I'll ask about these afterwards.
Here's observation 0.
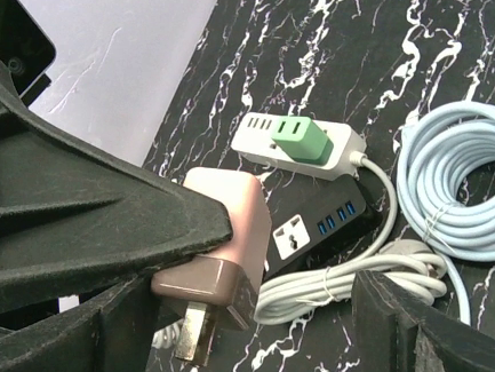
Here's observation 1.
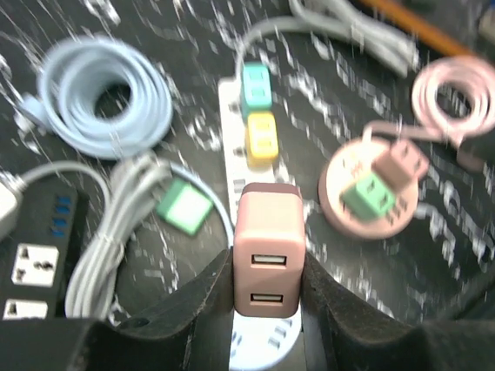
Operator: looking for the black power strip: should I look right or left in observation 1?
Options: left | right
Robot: left
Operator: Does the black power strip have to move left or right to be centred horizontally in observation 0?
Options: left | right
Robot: left
